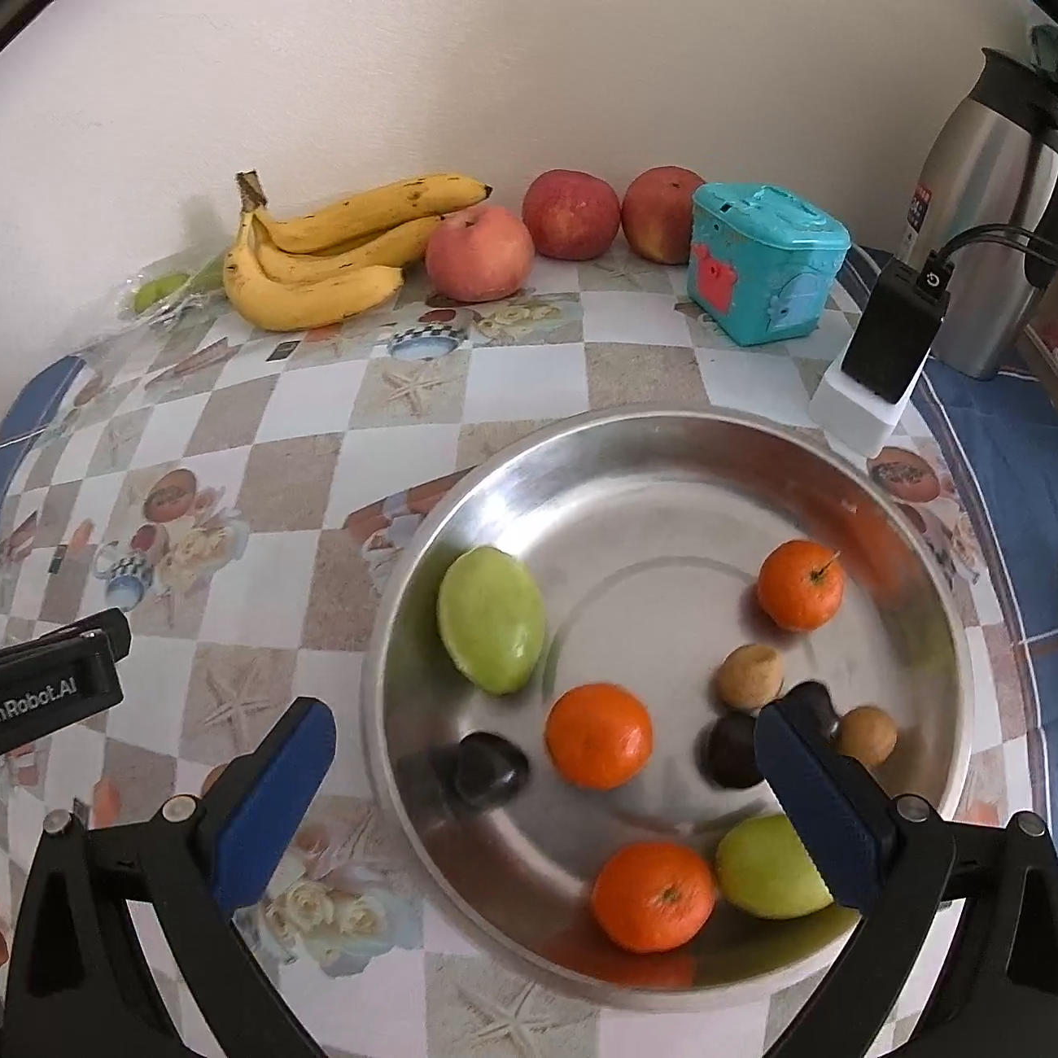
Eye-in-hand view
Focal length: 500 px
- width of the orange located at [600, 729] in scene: 3 cm.
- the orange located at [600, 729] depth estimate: 15 cm.
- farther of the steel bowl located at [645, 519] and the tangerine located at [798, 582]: The steel bowl.
